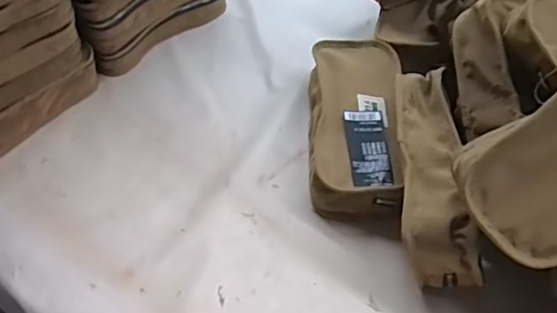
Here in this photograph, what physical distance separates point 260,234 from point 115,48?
0.263 meters

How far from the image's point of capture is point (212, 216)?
1.585 feet

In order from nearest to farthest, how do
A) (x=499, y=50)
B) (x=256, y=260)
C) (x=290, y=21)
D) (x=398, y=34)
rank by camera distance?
(x=499, y=50)
(x=256, y=260)
(x=398, y=34)
(x=290, y=21)

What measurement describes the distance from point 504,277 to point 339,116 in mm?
195

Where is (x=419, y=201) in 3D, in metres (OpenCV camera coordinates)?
(0.103, 0.033, 0.393)

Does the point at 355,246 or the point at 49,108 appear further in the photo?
the point at 49,108

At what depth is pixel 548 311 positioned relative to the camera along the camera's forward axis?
0.427 meters

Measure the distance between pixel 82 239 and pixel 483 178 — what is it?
336 millimetres

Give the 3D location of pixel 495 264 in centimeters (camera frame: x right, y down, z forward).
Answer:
(18.0, 9.0, 44.4)

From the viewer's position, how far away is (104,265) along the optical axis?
455 mm

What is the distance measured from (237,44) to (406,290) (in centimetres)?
34.0

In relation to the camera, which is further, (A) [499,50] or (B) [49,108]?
(B) [49,108]

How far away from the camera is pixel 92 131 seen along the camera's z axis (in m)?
0.552

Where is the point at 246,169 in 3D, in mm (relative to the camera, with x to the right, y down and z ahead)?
(-30, 13, 514)

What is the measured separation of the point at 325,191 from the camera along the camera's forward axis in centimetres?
46.1

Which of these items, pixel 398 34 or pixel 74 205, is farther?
pixel 398 34

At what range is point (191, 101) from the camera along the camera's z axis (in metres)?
0.568

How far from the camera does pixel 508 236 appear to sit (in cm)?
34.7

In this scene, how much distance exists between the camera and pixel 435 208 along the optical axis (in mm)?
387

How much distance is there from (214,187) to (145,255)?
0.088 m

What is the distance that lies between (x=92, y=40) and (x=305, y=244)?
0.981 feet

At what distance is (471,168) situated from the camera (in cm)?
33.7

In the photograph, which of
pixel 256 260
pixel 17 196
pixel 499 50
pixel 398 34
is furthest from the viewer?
pixel 398 34
